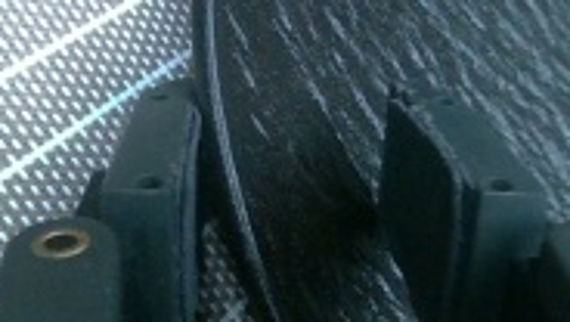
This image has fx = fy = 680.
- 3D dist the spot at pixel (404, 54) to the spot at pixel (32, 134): 69 mm
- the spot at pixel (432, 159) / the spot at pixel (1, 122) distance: 62 mm
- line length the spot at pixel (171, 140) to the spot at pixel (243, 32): 27 mm
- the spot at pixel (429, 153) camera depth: 82 mm
